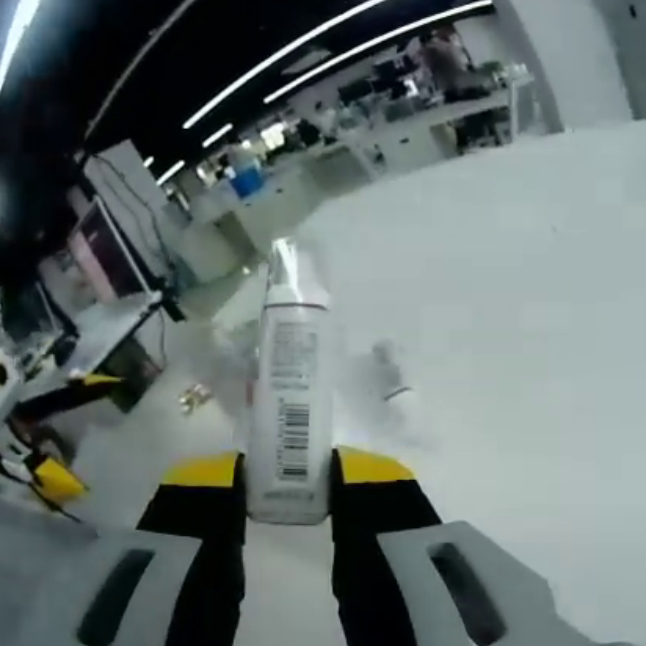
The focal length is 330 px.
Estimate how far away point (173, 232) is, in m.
3.77
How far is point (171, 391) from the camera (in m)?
0.57
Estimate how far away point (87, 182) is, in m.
0.68
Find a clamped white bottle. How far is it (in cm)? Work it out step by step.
Location: (290, 399)
Edges: (255, 380), (331, 384)
Apparent size = sqrt((331 - 255)**2 + (384 - 380)**2) = 76 px
Real size ~ 2.7 cm
Distance = focal length * real size / apparent size = 330 * 2.7 / 76 = 11.7 cm
